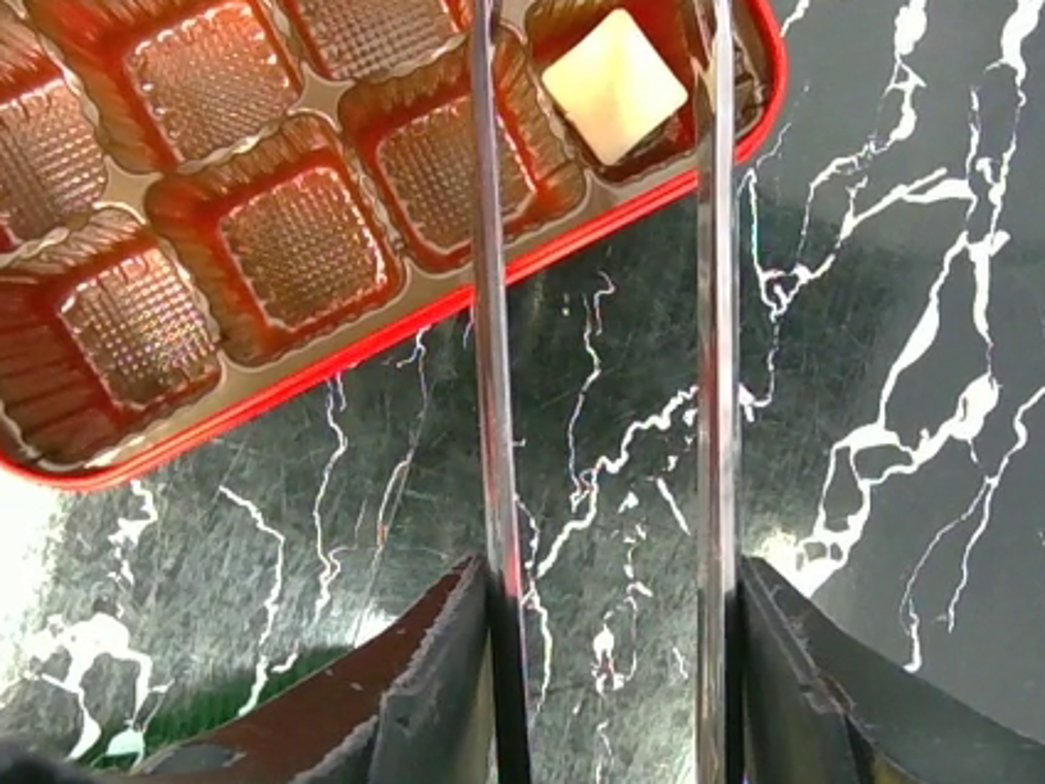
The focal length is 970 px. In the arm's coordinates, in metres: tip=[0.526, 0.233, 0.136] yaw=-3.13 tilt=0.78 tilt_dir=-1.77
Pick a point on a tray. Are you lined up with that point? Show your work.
Tray: pixel (151, 97)
Going straight down, the gripper lands at: (527, 473)
Offset right in the image ≈ -0.089 m
Offset up in the image ≈ 0.094 m
Image right, in the arm's axes = (cos(yaw), sin(yaw)) = (cos(-3.13), sin(-3.13)) = (-1.000, -0.012)
Image up, in the arm's axes = (-sin(yaw), cos(yaw)) = (0.012, -1.000)
Move = offset right × image right + offset up × image up = -0.089 × (-1.000, -0.012) + 0.094 × (0.012, -1.000) = (0.090, -0.093) m
New position = tip + move = (0.526, 0.233) + (0.090, -0.093) = (0.616, 0.140) m
Distance to move = √(0.090² + (-0.093)²) = 0.129 m
Lined up (within 0.02 m)? 0.129 ≥ 0.02, so no
